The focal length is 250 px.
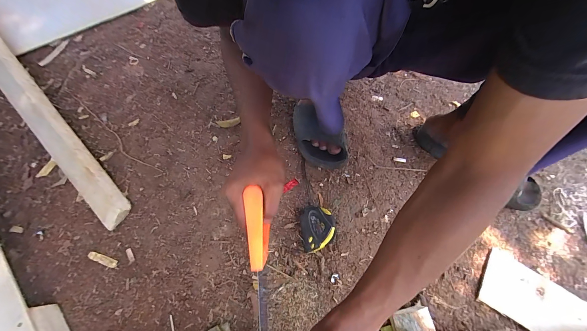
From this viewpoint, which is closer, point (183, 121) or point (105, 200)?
point (105, 200)

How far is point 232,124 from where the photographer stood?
0.577 m

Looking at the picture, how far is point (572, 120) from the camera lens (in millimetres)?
192

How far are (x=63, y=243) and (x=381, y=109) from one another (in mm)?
725

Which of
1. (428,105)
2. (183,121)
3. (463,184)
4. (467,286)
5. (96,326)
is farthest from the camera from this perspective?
(428,105)

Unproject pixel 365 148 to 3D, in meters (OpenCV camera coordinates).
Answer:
(0.167, -0.040, 0.571)

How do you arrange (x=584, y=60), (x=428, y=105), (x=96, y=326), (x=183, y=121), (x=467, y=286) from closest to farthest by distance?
(x=584, y=60) → (x=96, y=326) → (x=467, y=286) → (x=183, y=121) → (x=428, y=105)

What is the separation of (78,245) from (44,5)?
2.575 ft

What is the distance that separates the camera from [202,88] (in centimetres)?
62.1

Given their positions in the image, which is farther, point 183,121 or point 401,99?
point 401,99

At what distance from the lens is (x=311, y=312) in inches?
16.93

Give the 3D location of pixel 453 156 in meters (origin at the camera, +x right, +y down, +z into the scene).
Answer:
(0.162, -0.009, 0.249)

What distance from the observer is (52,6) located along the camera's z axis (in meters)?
0.755

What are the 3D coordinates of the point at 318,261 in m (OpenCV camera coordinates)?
(0.047, 0.179, 0.462)

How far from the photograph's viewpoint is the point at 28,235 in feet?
1.507

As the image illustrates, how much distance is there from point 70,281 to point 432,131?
0.765 metres

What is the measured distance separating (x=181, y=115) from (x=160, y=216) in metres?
0.241

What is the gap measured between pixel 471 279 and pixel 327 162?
0.345 m

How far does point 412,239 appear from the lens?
0.270m

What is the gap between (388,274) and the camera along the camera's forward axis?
11.22 inches

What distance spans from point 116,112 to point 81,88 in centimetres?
12.7

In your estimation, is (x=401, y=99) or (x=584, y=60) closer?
(x=584, y=60)

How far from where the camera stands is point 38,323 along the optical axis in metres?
0.366
